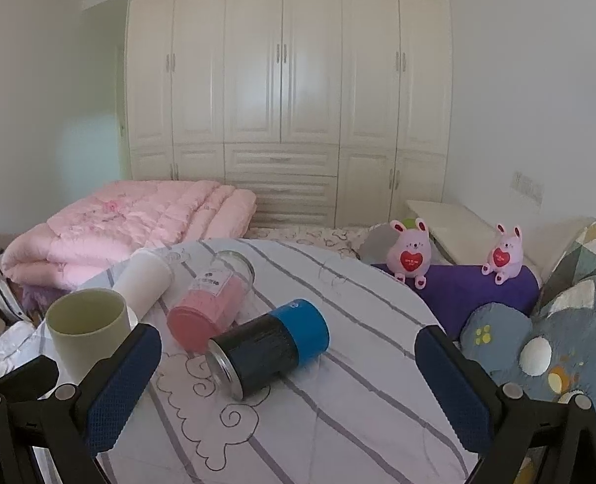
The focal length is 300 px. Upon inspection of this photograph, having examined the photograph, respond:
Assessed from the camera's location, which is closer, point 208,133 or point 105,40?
point 208,133

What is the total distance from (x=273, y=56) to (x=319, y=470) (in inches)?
82.24

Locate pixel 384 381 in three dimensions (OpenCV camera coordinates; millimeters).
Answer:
(89, 142, 279)

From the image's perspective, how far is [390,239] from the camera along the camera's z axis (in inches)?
51.23

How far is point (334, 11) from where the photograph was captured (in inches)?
61.94

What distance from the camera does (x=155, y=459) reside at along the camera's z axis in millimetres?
183

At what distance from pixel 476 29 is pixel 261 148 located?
64.94 inches

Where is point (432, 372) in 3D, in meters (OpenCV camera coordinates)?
(0.045, 0.043, 0.087)

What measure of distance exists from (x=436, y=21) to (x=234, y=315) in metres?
2.243

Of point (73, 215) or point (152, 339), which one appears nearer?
point (152, 339)

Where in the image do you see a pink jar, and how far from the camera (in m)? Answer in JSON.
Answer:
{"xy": [213, 305], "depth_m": 0.306}

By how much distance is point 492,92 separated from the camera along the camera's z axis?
125.6 cm

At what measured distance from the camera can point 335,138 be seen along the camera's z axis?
6.375 feet

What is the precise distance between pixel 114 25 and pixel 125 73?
1592mm

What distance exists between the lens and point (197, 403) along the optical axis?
9.68 inches

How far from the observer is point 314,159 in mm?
2005

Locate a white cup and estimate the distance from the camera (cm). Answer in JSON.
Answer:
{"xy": [147, 281], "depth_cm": 35.5}

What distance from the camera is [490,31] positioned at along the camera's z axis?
1.120 metres
